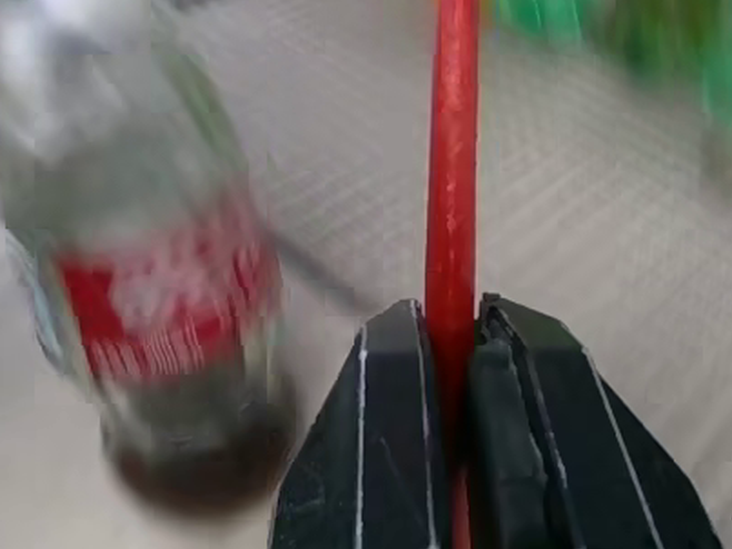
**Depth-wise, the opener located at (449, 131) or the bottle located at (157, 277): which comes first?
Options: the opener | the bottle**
the opener

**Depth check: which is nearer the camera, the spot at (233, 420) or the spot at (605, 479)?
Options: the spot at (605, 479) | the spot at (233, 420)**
the spot at (605, 479)

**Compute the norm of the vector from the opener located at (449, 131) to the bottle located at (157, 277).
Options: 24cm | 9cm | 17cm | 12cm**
9cm

